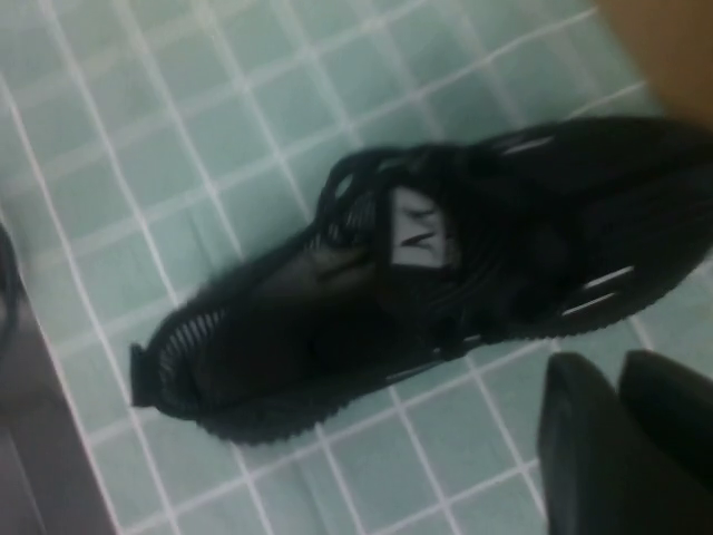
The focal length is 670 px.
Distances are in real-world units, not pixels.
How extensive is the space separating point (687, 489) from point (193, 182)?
320 millimetres

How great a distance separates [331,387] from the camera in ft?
0.983

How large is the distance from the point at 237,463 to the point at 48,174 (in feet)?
0.612

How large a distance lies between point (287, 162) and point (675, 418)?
29.2 centimetres

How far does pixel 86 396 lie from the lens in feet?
1.125

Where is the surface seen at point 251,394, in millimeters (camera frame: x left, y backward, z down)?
(46, -301, 50)

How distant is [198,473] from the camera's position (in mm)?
331

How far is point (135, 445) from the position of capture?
33.6 centimetres

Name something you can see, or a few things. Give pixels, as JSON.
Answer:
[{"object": "shoe", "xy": [422, 291]}]

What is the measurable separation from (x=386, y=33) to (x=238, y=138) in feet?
0.325

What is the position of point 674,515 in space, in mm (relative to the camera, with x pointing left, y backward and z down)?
(-32, -69, 24)

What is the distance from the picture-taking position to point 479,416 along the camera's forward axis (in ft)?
1.075

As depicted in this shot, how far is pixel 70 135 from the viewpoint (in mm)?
373

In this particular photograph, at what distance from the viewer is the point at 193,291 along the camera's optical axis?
1.144ft

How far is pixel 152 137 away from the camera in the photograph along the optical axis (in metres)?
0.369
